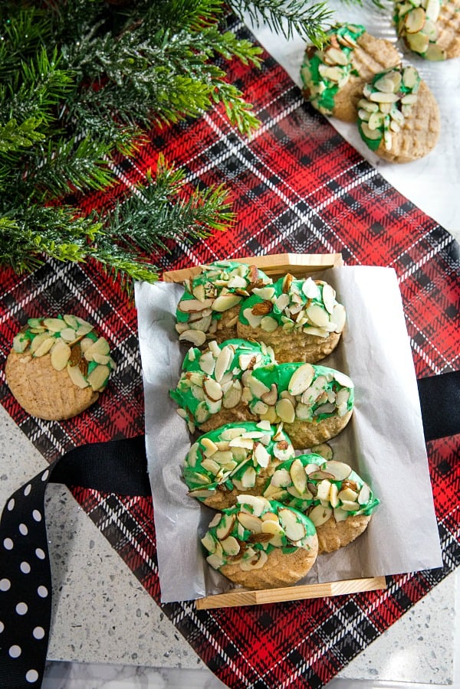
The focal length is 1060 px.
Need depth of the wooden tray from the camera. From the lens, the wooden tray is about 0.60m away.
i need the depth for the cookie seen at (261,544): The camera is separated from the cookie seen at (261,544) by 0.60m.
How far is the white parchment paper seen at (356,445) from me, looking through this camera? The camera sees the white parchment paper seen at (356,445) at a depth of 0.63m.
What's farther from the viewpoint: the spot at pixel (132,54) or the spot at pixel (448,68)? Out of the spot at pixel (132,54) and the spot at pixel (448,68), the one further from the camera is the spot at pixel (448,68).
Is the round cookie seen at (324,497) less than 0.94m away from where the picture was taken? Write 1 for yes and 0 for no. 1
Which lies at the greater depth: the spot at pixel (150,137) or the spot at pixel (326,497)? Of the spot at pixel (150,137) and the spot at pixel (326,497), the one farther from the camera is the spot at pixel (150,137).
